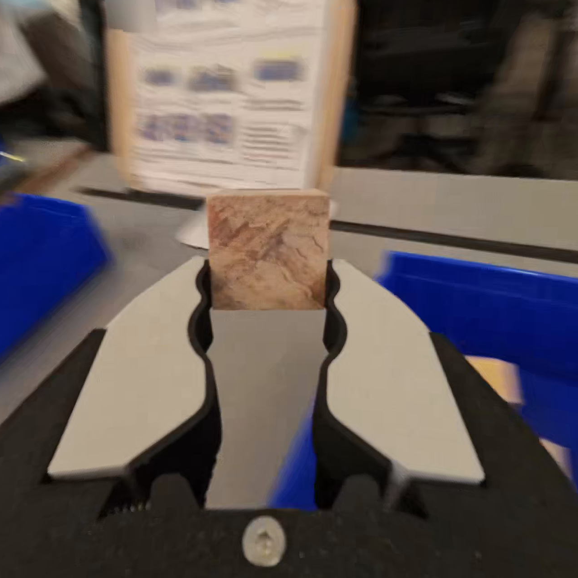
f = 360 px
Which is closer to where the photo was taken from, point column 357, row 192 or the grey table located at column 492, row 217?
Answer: The grey table located at column 492, row 217 is the nearer one.
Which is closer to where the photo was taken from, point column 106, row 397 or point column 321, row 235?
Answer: Point column 106, row 397 is the nearer one.
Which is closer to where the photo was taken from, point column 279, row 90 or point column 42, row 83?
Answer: Point column 279, row 90 is the nearer one.
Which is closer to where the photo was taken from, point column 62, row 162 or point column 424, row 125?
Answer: Point column 62, row 162 is the nearer one.
